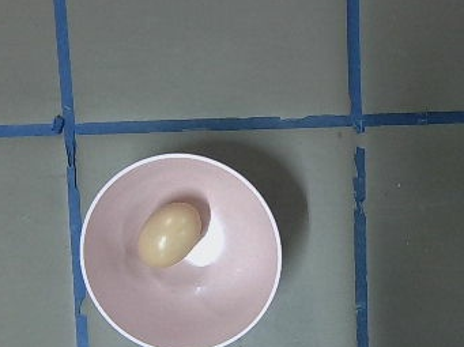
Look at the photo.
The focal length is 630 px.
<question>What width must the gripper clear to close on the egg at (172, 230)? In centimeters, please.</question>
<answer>4.1 centimeters</answer>
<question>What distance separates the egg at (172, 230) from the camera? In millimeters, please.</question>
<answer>492 millimeters</answer>
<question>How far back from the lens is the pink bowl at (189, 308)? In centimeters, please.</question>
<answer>50.8 centimeters</answer>
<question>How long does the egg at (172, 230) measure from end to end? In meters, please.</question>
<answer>0.057 meters</answer>
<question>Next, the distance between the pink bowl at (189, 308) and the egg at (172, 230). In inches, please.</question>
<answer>2.6 inches</answer>
